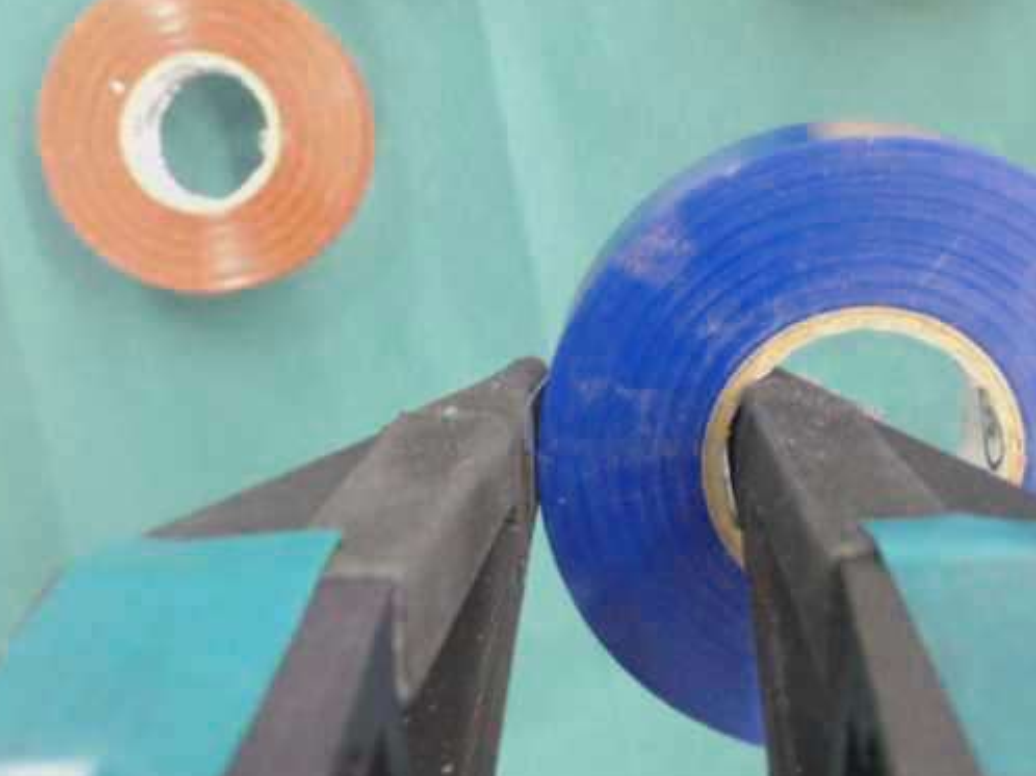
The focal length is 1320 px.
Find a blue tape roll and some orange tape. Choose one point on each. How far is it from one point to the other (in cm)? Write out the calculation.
Blue tape roll: at (804, 221), depth ≈ 12.0 cm
Orange tape: at (167, 28), depth ≈ 30.7 cm
Difference in the image plane ≈ 13.7 cm
Depth difference = 30.7 − 12.0 = 18.7 cm
Straight-line distance = √(difference in the image plane² + depth difference²) = √(13.7² + 18.7²) = 23.2 cm
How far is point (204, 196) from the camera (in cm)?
32.8
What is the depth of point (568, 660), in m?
0.341
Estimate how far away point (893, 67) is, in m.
0.333
